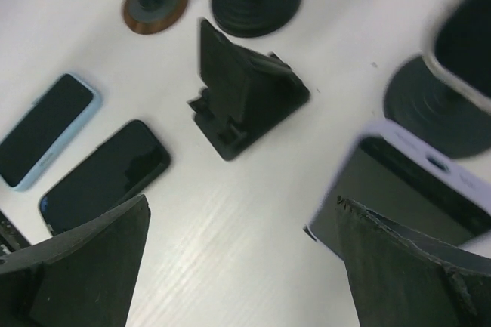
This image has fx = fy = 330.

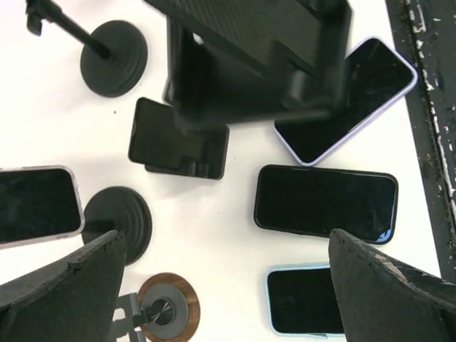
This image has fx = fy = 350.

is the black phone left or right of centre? Right.
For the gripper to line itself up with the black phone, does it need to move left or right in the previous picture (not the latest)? Left.
